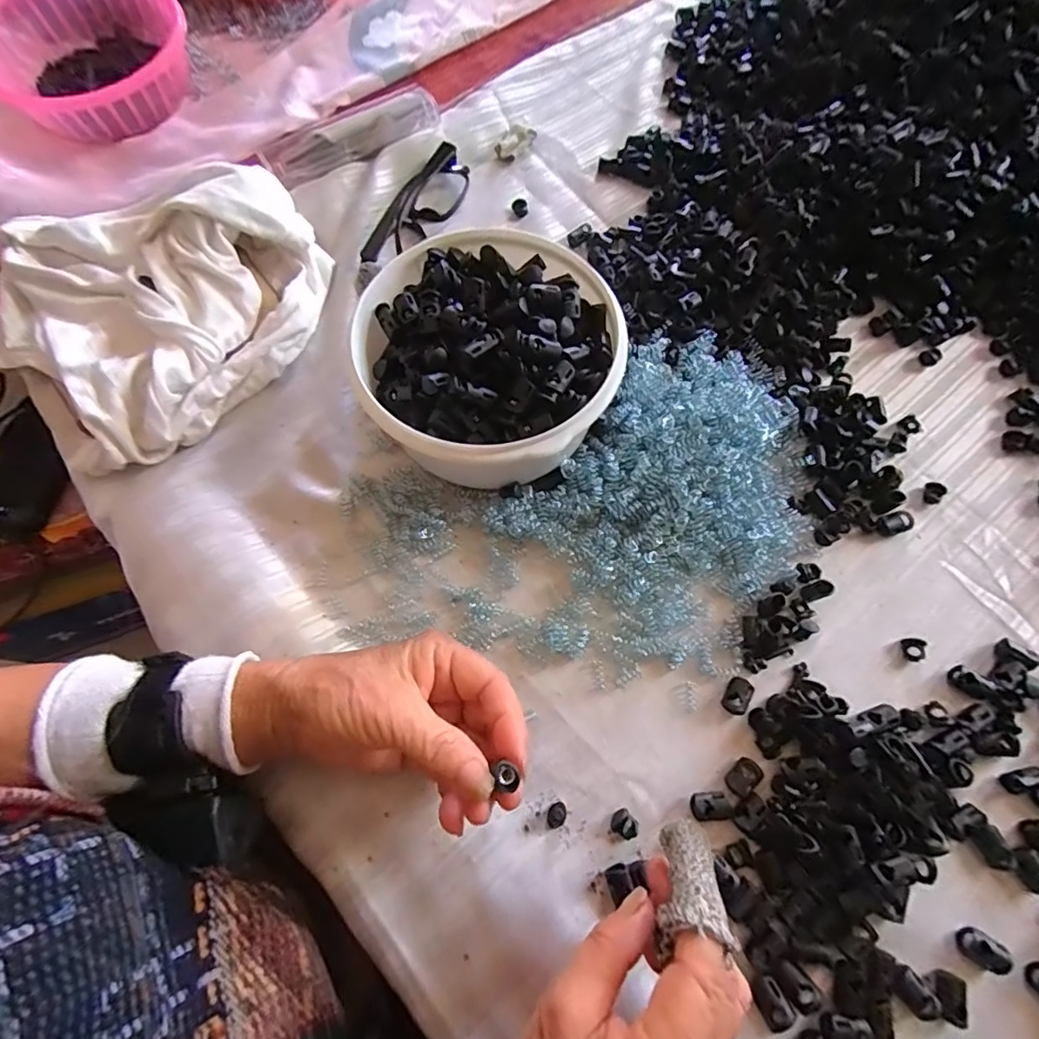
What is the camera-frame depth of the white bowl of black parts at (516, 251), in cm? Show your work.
Opposite edges: (348, 353), (628, 353)
True size across the view ~ 17.7 cm
Size in the image = 628 - 348 = 280 px
Focal length ~ 530 px
Depth = focal length * true size / size in the image = 530 * 17.7 / 280 = 33.5 cm
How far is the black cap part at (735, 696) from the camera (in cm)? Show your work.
Opposite edges: (744, 678), (731, 714)
True size across the view ~ 2.2 cm
Size in the image = sqrt((744 - 731)**2 + (714 - 678)**2) = 38 px
Depth = focal length * true size / size in the image = 530 * 2.2 / 38 = 30.7 cm
